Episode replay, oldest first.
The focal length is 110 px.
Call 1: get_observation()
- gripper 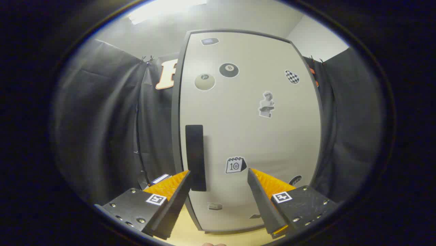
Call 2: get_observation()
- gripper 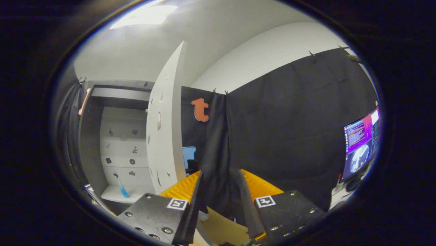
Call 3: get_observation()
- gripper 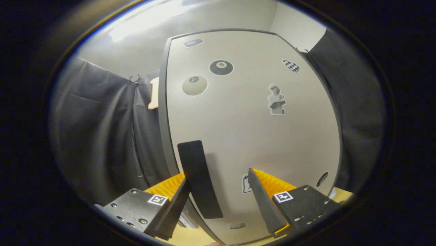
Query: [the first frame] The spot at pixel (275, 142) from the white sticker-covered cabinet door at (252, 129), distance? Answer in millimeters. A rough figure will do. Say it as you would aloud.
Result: Fifty-seven millimetres.
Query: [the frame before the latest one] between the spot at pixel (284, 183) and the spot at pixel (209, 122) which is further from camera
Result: The spot at pixel (209, 122).
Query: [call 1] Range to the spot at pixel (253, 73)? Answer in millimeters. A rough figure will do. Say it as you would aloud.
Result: One hundred ninety-eight millimetres.
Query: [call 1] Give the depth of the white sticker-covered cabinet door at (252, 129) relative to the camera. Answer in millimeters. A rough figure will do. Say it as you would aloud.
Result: One hundred ninety-five millimetres.
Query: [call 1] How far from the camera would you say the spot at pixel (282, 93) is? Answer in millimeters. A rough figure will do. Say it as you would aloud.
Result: One hundred ninety-nine millimetres.
